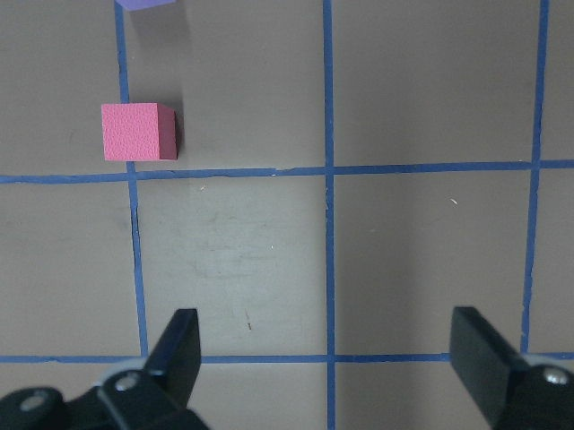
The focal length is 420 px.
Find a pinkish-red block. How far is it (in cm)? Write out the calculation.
Position in the image: (139, 132)
Opposite edges: (102, 132), (177, 132)
Size in pixels = 177 − 102 = 75 px
True size ≈ 8.1 cm
Depth = focal length × true size / size in pixels = 420 × 8.1 / 75 = 45.4 cm
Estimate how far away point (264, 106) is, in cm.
49.1
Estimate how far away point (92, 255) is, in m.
0.53
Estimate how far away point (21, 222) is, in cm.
52.3
